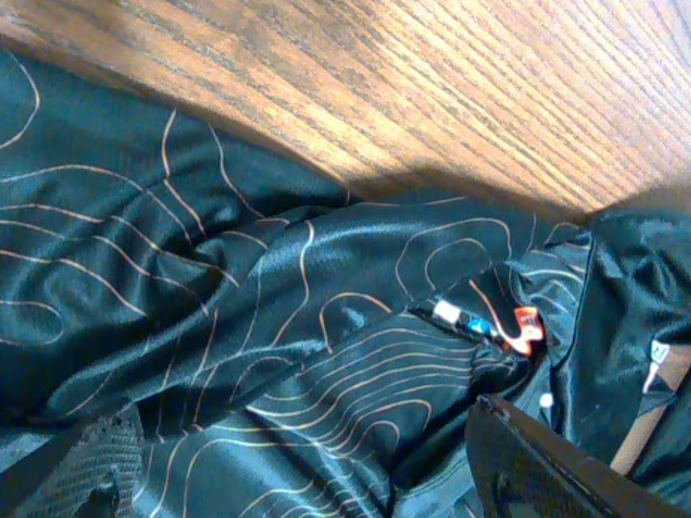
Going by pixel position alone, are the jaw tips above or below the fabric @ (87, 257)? below
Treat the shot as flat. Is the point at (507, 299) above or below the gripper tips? above
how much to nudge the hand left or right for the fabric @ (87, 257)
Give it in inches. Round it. left by 3 inches
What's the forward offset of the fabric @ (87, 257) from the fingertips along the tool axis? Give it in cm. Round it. roughly 7 centimetres
